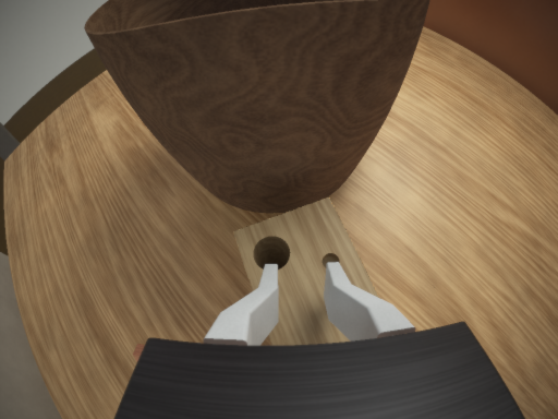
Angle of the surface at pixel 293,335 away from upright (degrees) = 90
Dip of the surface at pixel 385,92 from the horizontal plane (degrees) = 85
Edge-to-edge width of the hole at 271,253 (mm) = 20
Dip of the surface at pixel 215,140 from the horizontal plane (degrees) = 85
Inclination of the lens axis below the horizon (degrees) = 62
